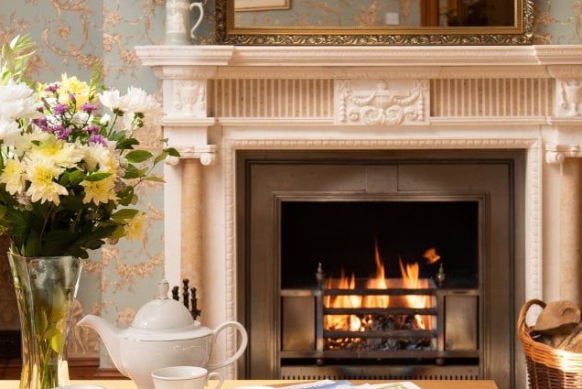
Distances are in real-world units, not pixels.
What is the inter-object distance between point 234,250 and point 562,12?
1.39 meters

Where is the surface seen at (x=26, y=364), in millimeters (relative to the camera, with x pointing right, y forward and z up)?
(-455, 1772, -293)

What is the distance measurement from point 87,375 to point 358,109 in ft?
4.62

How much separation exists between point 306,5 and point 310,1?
2 centimetres

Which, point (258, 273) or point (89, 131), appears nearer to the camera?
point (89, 131)

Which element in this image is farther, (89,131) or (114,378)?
(114,378)

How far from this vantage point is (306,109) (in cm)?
354

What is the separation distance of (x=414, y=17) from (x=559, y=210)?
32.5 inches

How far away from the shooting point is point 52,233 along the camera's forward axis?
5.69 ft

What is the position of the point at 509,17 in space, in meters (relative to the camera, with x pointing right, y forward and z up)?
(0.75, 3.57, 0.60)

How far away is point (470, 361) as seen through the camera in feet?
12.2

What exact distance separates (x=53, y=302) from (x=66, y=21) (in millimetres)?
2350

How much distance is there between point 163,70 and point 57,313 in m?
1.84

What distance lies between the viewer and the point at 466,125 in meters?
3.53

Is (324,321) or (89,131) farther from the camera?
(324,321)

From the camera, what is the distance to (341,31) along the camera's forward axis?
3.58 metres

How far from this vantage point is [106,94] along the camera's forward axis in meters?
1.71

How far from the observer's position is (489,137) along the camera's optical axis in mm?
3542

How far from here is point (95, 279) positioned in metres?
3.91

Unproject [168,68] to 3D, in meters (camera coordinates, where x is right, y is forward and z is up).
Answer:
(-0.41, 3.45, 0.42)

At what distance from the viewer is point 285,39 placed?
358 cm
